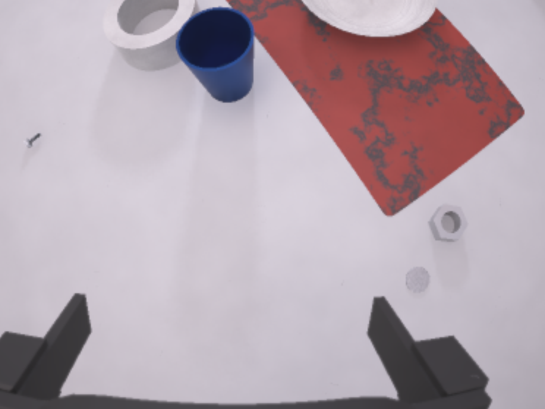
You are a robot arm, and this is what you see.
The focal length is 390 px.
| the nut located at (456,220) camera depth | 35.6 centimetres |
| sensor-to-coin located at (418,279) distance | 35.3 centimetres |
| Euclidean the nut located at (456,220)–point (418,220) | 3.9 centimetres |
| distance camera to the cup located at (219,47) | 38.6 centimetres |
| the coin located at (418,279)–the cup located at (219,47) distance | 30.8 centimetres |
